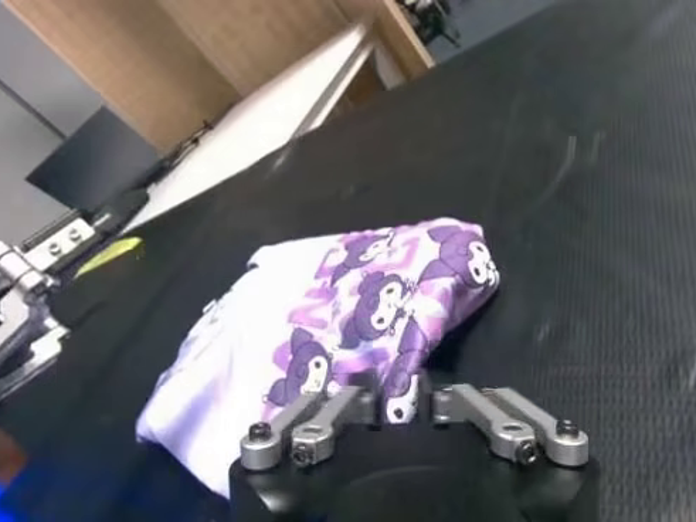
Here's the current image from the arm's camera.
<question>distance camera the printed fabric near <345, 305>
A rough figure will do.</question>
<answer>0.26 m</answer>
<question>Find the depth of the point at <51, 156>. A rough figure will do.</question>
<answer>1.56 m</answer>
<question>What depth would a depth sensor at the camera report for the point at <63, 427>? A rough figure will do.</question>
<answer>0.57 m</answer>
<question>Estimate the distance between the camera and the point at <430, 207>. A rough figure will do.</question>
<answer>0.36 m</answer>
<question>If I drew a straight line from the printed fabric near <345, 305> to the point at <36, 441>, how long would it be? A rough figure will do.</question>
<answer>0.55 m</answer>
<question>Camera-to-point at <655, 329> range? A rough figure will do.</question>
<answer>0.18 m</answer>
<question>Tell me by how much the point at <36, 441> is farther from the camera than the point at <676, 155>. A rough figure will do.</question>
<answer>0.36 m</answer>
